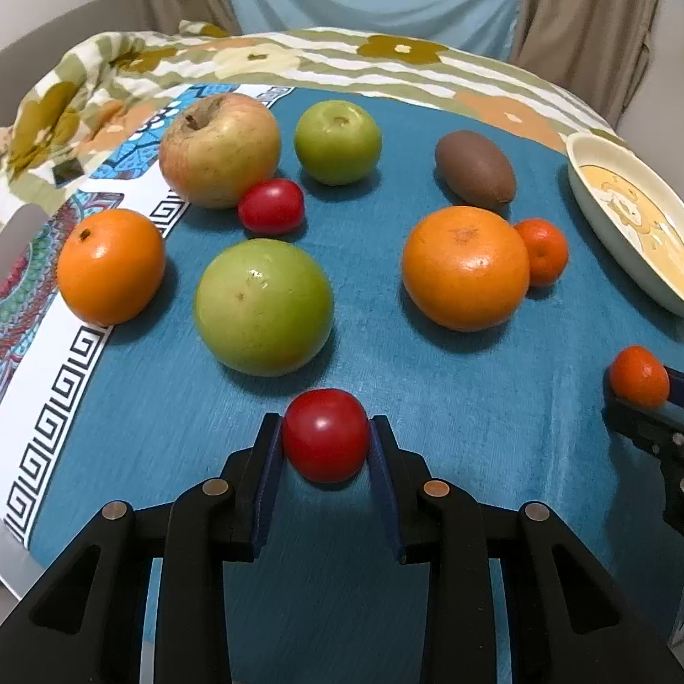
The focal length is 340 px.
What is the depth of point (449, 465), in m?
0.127
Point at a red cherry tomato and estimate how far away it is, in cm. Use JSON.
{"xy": [326, 433], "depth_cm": 10.4}
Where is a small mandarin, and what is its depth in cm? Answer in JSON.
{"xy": [544, 251], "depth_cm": 14.1}
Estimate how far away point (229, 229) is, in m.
0.184
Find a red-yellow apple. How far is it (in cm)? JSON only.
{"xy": [219, 149], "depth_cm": 14.3}
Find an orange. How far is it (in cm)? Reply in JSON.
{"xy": [111, 265], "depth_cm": 12.5}
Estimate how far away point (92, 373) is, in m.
0.146
